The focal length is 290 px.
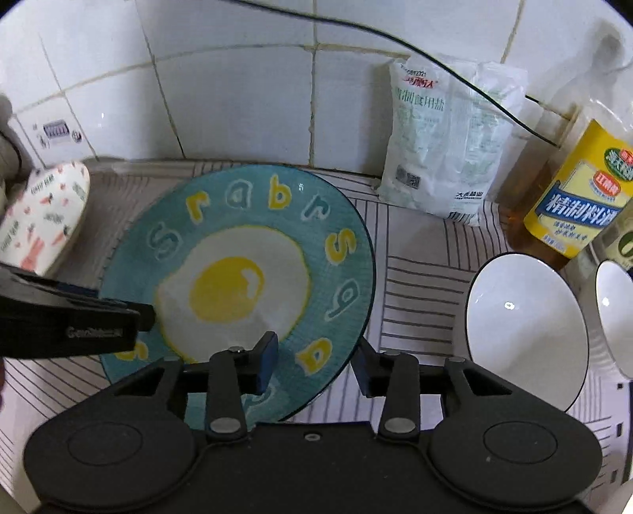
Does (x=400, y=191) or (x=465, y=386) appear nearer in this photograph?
(x=465, y=386)

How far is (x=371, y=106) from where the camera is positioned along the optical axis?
0.213 meters

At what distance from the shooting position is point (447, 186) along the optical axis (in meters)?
0.201

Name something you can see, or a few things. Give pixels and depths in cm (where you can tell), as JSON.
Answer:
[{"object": "salt bag", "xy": [451, 142], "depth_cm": 17.7}, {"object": "yellow-labelled bottle", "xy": [578, 198]}, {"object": "black cable", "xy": [452, 72]}, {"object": "blue plate", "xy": [237, 277], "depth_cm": 20.9}]

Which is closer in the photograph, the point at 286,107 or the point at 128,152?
the point at 286,107

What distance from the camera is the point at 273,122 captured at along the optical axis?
243 millimetres

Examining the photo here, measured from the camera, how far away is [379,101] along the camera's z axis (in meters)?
0.207

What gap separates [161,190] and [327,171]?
0.169 metres

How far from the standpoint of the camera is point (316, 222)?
189 millimetres

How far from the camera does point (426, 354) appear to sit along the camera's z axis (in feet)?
0.631

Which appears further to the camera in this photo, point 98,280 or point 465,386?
point 98,280

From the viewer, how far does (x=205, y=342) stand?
0.625ft

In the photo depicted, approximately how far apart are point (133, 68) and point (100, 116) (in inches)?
3.50

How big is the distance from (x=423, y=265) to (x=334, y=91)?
16.0 cm

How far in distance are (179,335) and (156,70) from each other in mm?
234

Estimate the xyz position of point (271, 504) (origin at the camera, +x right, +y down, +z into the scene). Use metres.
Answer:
(-0.006, 0.037, 0.037)

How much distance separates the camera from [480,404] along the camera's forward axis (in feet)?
0.195

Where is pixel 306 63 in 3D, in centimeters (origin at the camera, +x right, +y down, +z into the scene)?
(-0.4, -16.6, 18.7)
